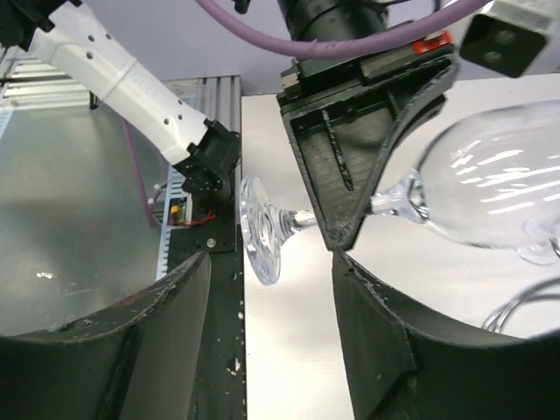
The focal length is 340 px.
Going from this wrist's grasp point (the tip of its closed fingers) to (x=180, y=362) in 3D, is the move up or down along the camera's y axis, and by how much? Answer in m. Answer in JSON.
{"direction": "down", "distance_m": 0.024}

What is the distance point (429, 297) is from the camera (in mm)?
483

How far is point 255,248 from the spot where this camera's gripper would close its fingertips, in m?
0.05

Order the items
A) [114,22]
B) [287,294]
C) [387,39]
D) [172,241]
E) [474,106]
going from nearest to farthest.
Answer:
[387,39]
[287,294]
[172,241]
[114,22]
[474,106]

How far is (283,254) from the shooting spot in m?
0.52

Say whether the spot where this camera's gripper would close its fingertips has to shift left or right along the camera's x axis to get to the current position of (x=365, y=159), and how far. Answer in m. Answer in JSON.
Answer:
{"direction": "right", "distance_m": 0.052}

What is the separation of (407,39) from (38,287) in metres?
0.57

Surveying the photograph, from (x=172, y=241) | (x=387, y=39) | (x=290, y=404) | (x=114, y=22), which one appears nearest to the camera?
(x=387, y=39)

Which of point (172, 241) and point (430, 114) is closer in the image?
point (430, 114)

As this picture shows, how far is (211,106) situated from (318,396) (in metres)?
0.55

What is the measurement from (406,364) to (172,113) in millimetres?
417

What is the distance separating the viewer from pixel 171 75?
722mm

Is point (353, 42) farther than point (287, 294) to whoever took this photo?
No

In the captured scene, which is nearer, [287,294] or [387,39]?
[387,39]

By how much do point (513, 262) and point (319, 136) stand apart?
46.0 cm

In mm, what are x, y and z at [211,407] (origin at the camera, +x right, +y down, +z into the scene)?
(-85, 240, 419)

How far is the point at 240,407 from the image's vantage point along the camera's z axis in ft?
1.38

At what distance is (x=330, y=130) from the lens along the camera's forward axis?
19.5 centimetres

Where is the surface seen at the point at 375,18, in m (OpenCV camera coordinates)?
(0.059, -0.119, 0.209)

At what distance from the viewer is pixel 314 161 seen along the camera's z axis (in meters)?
0.20

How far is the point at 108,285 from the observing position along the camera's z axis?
50.2 centimetres

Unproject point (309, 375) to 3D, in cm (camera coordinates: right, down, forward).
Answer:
(3.8, 20.9, 43.8)

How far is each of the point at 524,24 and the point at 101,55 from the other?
382mm

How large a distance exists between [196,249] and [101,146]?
30.0cm

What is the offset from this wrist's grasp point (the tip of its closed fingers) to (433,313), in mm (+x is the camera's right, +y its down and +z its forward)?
(42, 5, -65)

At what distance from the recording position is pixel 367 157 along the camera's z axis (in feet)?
0.63

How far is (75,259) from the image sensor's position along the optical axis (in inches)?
20.64
